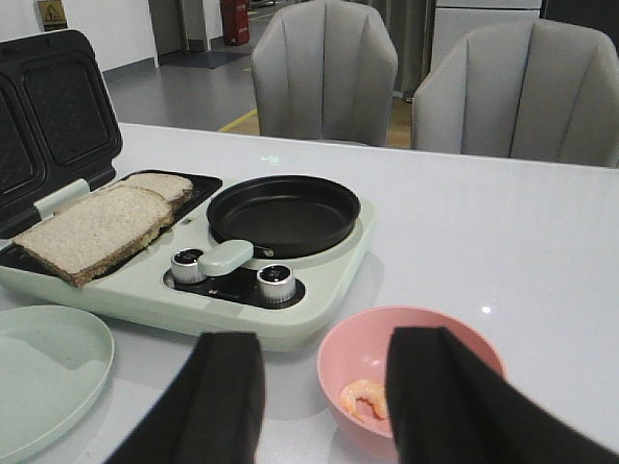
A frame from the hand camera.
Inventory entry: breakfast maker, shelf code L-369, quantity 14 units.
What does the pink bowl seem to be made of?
The bowl seems to be made of plastic.
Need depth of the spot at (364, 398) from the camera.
39.6 centimeters
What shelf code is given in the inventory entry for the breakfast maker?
L-369
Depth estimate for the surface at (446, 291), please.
54.2 centimeters
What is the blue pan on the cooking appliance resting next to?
The pan is black, not blue, and it rests next to the sandwich press holding the bread.
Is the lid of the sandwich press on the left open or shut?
The lid of the sandwich press is open.
